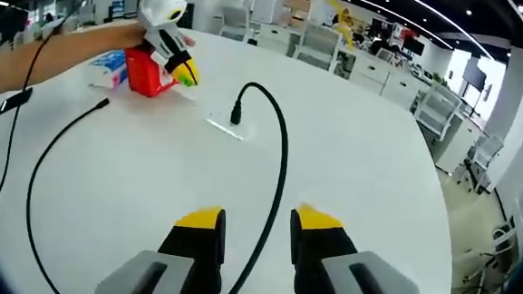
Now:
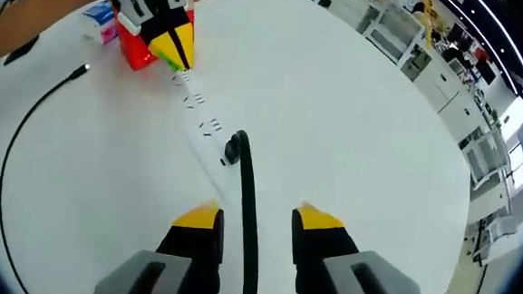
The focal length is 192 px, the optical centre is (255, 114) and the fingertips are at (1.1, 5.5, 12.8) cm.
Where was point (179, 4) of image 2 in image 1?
[184, 49]
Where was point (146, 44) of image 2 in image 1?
[169, 71]
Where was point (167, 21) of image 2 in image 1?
[181, 57]
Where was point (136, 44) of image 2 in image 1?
[152, 78]
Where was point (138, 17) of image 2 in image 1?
[166, 54]
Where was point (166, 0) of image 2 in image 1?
[177, 46]
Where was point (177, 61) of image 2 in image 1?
[191, 79]
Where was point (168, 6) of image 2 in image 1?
[179, 49]
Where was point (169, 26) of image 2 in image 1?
[183, 60]
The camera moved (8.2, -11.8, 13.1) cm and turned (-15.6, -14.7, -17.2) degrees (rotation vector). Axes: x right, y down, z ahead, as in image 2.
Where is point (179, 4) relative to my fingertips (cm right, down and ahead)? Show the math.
Match in image 1: (184, 49)
Lens distortion: noticeable, but triangulation still works here
Without the rotation = (184, 49) rotated by (15.6, 14.7, 17.2) degrees = (262, -25)
Shift in x = 262 − 179 = 83 px
Pixels from centre = 262 − 255 = 7 px
Depth = (focal length × move right − pixels from centre × move ahead) ÷ shift = (192 × 8.2 − 7 × 13.1) ÷ 83 = (1574.4 − 91.7) ÷ 83 = 1482.7 ÷ 83 = 17.9 cm
Right of the camera ≈ -8.6 cm
Down from the camera ≈ -12.4 cm
Offset = (right, down, depth) − fingertips = (-8.6, -12.4, 17.9) − (1.1, 5.5, 12.8) = (-9.7, -17.9, 5.1) cm
Is that point where the fingertips would close? no
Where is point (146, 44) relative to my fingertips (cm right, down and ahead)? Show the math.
Match in image 1: (169, 71)
Lens distortion: too large to triangulate
Depth by eye ≈ 15.9 cm
Right of the camera ≈ -10.9 cm
Down from the camera ≈ -7.0 cm
Offset = (right, down, depth) − fingertips = (-10.9, -7.0, 15.9) − (1.1, 5.5, 12.8) = (-12.0, -12.5, 3.1) cm
Is that point where the fingertips would close? no
